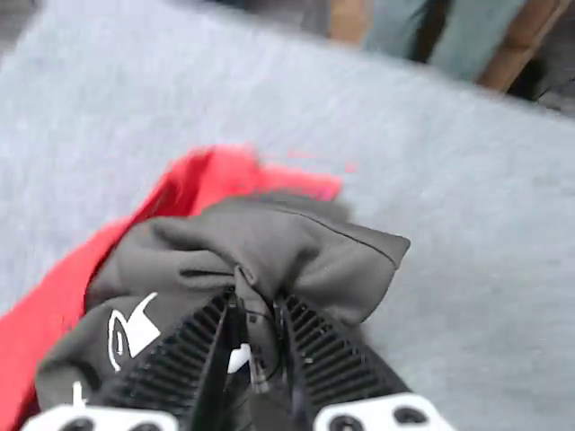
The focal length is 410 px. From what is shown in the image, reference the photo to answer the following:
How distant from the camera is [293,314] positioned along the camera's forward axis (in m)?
0.11

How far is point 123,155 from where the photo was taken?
0.35 metres

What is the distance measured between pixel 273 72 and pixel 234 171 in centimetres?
12.5

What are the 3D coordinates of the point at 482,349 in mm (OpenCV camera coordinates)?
(142, 96, 286)

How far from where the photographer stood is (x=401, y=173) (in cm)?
33.7

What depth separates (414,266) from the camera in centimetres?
31.0

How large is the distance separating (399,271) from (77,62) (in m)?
0.35

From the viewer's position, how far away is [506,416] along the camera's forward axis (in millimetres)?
271

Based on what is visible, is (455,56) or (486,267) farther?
(455,56)

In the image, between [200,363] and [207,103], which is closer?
[200,363]

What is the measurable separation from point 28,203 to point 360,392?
0.35 meters

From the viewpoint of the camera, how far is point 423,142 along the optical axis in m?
0.34

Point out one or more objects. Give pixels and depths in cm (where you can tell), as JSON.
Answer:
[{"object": "crumpled dark grey shirt", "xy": [296, 252]}, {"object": "red shirt", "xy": [207, 180], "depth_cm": 30.3}]

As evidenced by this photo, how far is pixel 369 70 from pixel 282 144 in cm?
10.8

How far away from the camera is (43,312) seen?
243mm

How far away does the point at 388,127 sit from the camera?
0.35 metres

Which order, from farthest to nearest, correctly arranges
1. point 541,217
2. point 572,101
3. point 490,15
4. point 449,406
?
point 572,101
point 490,15
point 541,217
point 449,406

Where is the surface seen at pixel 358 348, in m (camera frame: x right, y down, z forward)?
(0.018, 0.031, 0.092)
